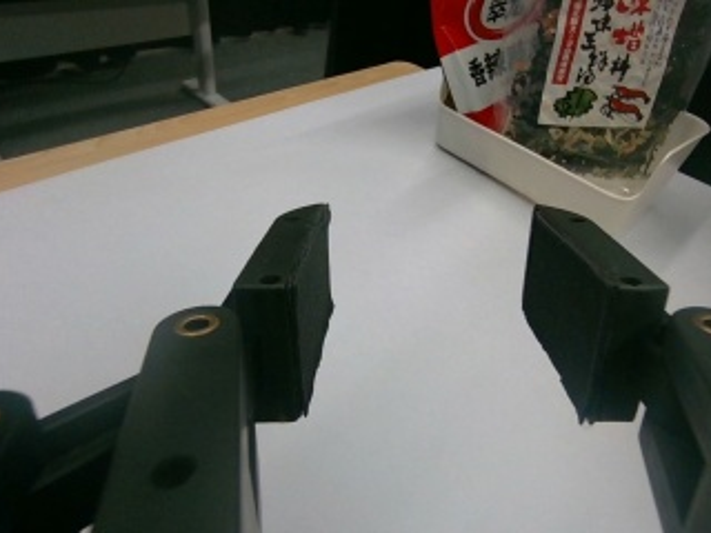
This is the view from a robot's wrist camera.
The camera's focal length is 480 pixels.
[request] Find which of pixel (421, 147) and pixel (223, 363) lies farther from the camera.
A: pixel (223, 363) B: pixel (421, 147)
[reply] B
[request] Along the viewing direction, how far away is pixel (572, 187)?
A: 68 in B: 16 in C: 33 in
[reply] B
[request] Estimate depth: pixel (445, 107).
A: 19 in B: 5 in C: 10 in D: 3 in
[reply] A
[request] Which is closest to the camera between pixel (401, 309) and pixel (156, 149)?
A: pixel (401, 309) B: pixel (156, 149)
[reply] A
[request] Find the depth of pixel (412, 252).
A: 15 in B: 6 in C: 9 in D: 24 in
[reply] A
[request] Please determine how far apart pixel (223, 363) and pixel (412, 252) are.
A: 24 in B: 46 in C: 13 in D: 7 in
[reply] C
